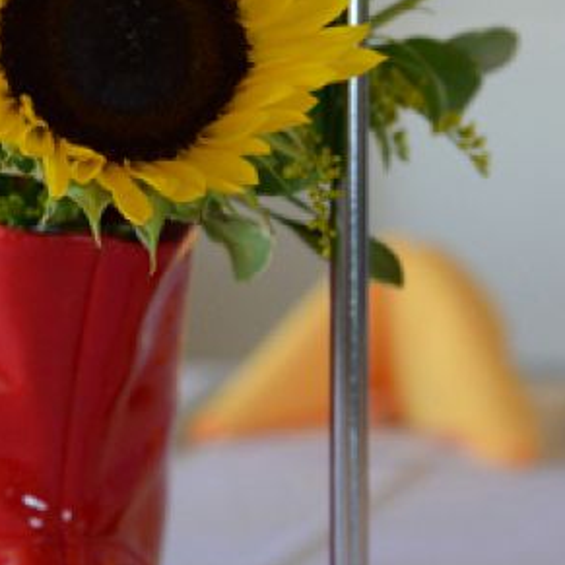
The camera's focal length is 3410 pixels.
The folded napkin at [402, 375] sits 154.1 cm from the camera.
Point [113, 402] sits 84.2 cm from the camera.
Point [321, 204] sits 79.0 cm from the camera.
